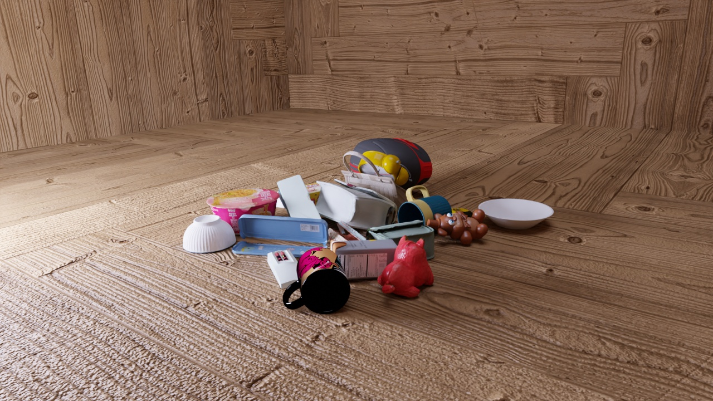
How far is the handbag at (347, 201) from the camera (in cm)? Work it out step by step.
Edges: (318, 197), (396, 218)
Physical size ~ 20.0 cm
Size in the image = sqrt((396 - 318)**2 + (218 - 197)**2) = 81 px
Focal length ~ 510 px
Depth = focal length * physical size / size in the image = 510 * 20.0 / 81 = 125.9 cm
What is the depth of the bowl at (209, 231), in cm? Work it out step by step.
Edges: (182, 237), (235, 237)
Physical size ~ 12.1 cm
Size in the image = 235 - 182 = 53 px
Depth = focal length * physical size / size in the image = 510 * 12.1 / 53 = 116.4 cm
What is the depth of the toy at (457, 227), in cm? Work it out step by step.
Edges: (426, 223), (485, 216)
Physical size ~ 13.2 cm
Size in the image = sqrt((485 - 426)**2 + (223 - 216)**2) = 59 px
Depth = focal length * physical size / size in the image = 510 * 13.2 / 59 = 114.1 cm
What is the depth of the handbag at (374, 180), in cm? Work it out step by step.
Edges: (341, 171), (399, 198)
Physical size ~ 16.8 cm
Size in the image = sqrt((399 - 341)**2 + (198 - 171)**2) = 64 px
Depth = focal length * physical size / size in the image = 510 * 16.8 / 64 = 133.9 cm
